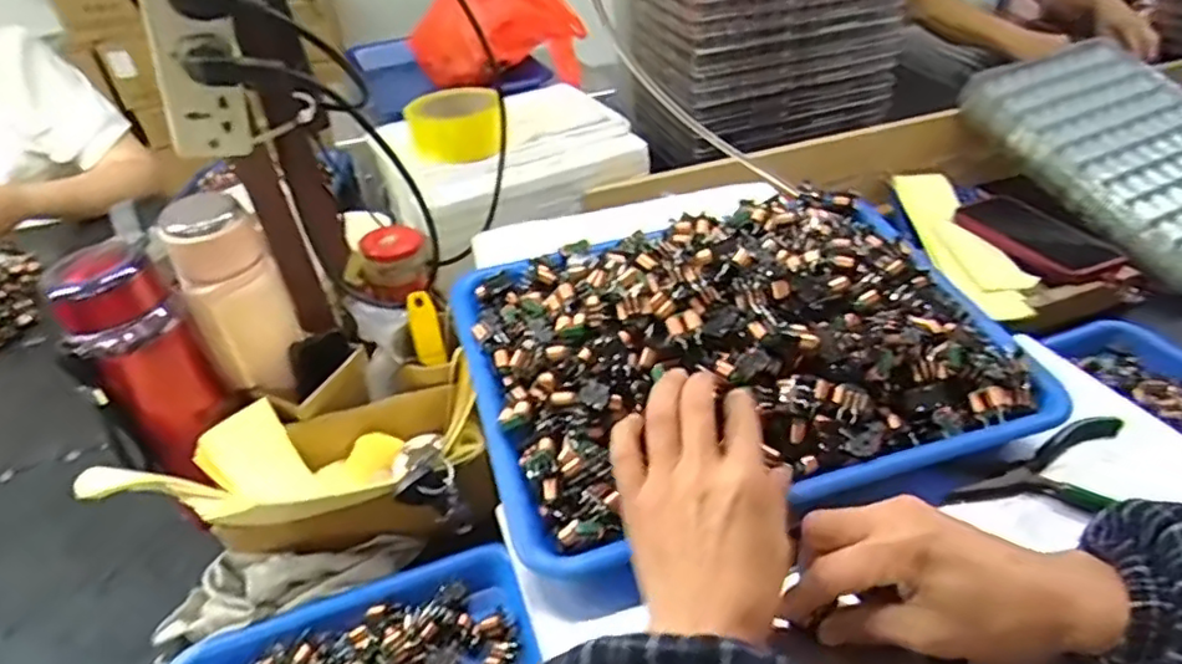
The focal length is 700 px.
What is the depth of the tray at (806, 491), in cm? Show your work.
Opposite edges: (516, 549), (1061, 387)
Real span ≈ 35.7 cm
Span in the image = √((1061 - 516)² + (549 - 387)²) = 569 px
Depth = focal length · real span / span in the image = 700 · 35.7 / 569 = 43.9 cm
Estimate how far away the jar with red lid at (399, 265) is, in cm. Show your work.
Opposite edges: (394, 224), (394, 305)
Real span ≈ 8.7 cm
Span in the image = 305 - 224 = 81 px
Depth = focal length · real span / span in the image = 700 · 8.7 / 81 = 75.2 cm
